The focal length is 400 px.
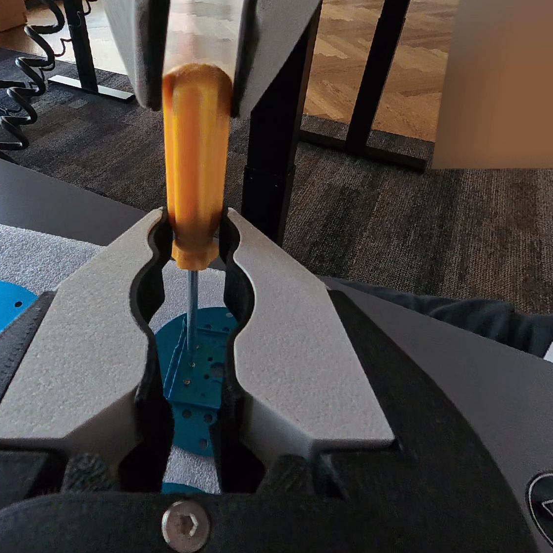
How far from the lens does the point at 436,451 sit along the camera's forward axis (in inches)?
2.76

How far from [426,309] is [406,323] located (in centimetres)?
21.5

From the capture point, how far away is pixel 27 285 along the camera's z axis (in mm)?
220

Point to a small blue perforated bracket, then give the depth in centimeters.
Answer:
[188, 376], 19.4 centimeters

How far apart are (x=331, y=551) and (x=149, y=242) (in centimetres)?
8.2

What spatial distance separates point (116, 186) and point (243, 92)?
1.495 metres

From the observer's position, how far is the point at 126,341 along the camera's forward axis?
3.08 inches

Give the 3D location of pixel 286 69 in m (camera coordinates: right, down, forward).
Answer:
(0.008, -0.300, 0.565)

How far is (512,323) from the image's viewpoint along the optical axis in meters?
0.437

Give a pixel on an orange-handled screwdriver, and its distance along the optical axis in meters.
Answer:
(194, 166), 0.104 meters

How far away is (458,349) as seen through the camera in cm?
23.8

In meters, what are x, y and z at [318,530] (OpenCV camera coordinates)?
(0.004, 0.031, 0.054)

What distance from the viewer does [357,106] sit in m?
1.588

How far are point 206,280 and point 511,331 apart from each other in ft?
1.050

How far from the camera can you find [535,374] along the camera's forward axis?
23.4 cm

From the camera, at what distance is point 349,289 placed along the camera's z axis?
0.255 metres
